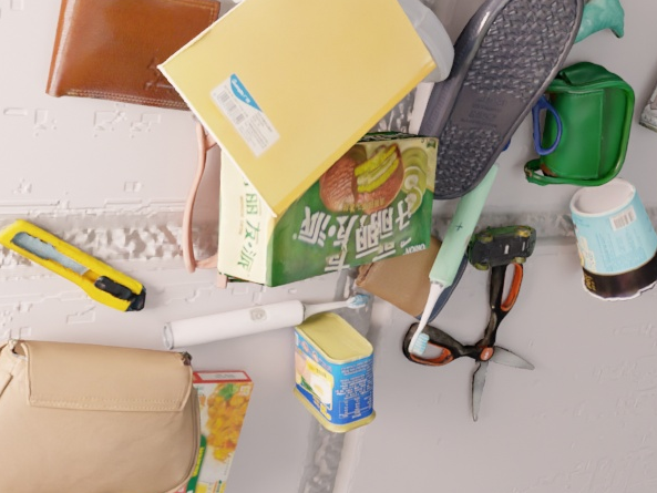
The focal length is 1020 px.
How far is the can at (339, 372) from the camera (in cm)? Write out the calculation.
Opposite edges: (333, 312), (334, 432)
True size across the line of sight ≈ 12.3 cm
Apparent size = √((334 - 333)² + (432 - 312)²) = 120 px
Distance from the camera = focal length × true size / apparent size = 1020 × 12.3 / 120 = 104.5 cm
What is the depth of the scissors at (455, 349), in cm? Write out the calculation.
Opposite edges: (415, 363), (523, 264)
True size across the line of sight ≈ 17.5 cm
Apparent size = √((523 - 415)² + (363 - 264)²) = 147 px
Distance from the camera = focal length × true size / apparent size = 1020 × 17.5 / 147 = 121.4 cm
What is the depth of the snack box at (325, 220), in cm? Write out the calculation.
Opposite edges: (218, 227), (434, 194)
True size across the line of sight ≈ 19.7 cm
Apparent size = √((434 - 218)² + (227 - 194)²) = 219 px
Distance from the camera = focal length × true size / apparent size = 1020 × 19.7 / 219 = 91.8 cm
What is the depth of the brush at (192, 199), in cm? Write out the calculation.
Opposite edges: (200, 123), (219, 287)
True size across the line of sight ≈ 14.8 cm
Apparent size = √((219 - 200)² + (287 - 123)²) = 165 px
Distance from the camera = focal length × true size / apparent size = 1020 × 14.8 / 165 = 91.5 cm
